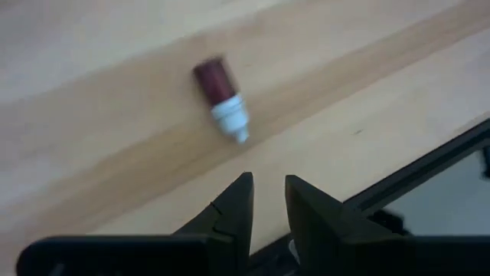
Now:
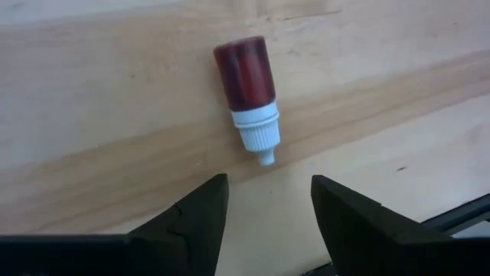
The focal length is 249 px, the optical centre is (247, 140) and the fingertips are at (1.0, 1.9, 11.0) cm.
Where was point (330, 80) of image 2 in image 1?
[280, 75]
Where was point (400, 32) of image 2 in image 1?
[322, 31]
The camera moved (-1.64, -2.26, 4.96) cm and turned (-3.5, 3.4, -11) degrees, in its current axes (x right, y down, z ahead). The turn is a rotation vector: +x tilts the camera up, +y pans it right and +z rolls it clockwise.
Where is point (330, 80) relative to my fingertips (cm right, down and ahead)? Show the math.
Same point in image 1: (280, 75)
Lens distortion: small
Corrected for the turn = (280, 75) rotated by (3.5, -3.4, 11) degrees = (279, 65)
Disparity in x = 279 - 330 = -51 px
Pixels from centre = 279 - 247 = 32 px
Depth = (focal length × move right - pixels from centre × move ahead) / disparity = (249 × (-1.64) - 32 × 4.96) / (-51) = (-408.36 - 158.72) / (-51) = -567.08 / (-51) = 11.1 cm
Right of the camera = (x - centre x) × depth / focal length = (330 - 247) × 11.1 / 249 = 3.7 cm
Down from the camera = (y - centre y) × depth / focal length = (80 - 140) × 11.1 / 249 = -2.7 cm
From the fingertips = (right, down, depth) - fingertips = (3.7, -2.7, 11.1) - (1.0, 1.9, 11.0) = (2.7, -4.6, 0.1) cm
Between the fingers? no
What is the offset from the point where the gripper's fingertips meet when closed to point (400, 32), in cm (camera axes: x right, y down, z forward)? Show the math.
Same point in image 1: (322, 31)
Lens distortion: small
Corrected for the turn = (322, 31) rotated by (3.5, -3.4, 11) degrees = (329, 30)
Disparity in x = 329 - 400 = -71 px
Pixels from centre = 329 - 247 = 82 px
Depth = (focal length × move right - pixels from centre × move ahead) / disparity = (249 × (-1.64) - 82 × 4.96) / (-71) = (-408.36 - 406.72) / (-71) = -815.08 / (-71) = 11.5 cm
Right of the camera = (x - centre x) × depth / focal length = (400 - 247) × 11.5 / 249 = 7.1 cm
Down from the camera = (y - centre y) × depth / focal length = (32 - 140) × 11.5 / 249 = -5.0 cm
From the fingertips = (right, down, depth) - fingertips = (7.1, -5.0, 11.5) - (1.0, 1.9, 11.0) = (6.1, -6.9, 0.5) cm
Between the fingers? no
